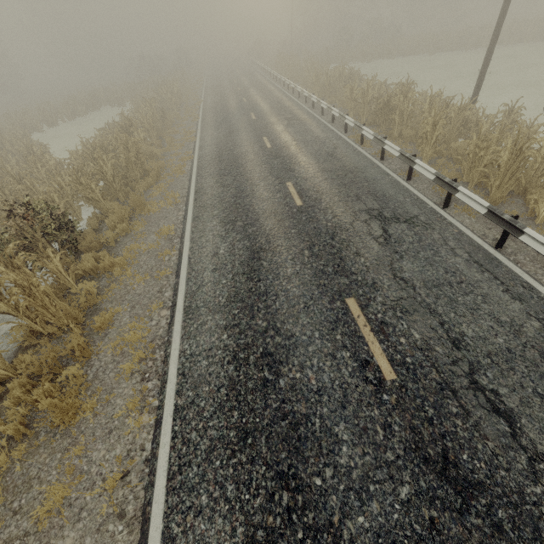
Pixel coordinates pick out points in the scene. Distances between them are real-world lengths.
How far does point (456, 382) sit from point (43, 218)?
11.0m

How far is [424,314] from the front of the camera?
5.10 metres

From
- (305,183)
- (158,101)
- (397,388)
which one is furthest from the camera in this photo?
(158,101)

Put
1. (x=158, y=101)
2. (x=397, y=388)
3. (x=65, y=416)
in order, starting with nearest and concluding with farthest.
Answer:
1. (x=397, y=388)
2. (x=65, y=416)
3. (x=158, y=101)

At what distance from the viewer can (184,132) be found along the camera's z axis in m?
17.9

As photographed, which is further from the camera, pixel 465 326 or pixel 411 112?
pixel 411 112

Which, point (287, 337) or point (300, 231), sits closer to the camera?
point (287, 337)

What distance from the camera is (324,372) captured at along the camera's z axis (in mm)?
4508

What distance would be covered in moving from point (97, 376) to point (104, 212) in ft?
24.4

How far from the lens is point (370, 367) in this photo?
14.6ft

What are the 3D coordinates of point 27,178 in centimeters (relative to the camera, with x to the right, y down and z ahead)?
(-1017, -387, 1132)

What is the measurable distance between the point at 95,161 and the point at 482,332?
1542cm

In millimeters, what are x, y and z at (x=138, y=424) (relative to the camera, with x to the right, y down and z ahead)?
(-2184, 2489, 4438)

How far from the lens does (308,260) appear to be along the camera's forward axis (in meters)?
6.62

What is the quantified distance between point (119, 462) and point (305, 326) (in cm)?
364

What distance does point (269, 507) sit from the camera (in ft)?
11.1

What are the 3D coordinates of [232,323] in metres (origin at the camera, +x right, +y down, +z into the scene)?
(-0.81, 1.05, 5.57)

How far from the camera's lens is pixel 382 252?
6500 millimetres

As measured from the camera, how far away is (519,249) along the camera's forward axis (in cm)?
638

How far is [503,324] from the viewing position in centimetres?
479

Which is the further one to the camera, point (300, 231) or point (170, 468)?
point (300, 231)
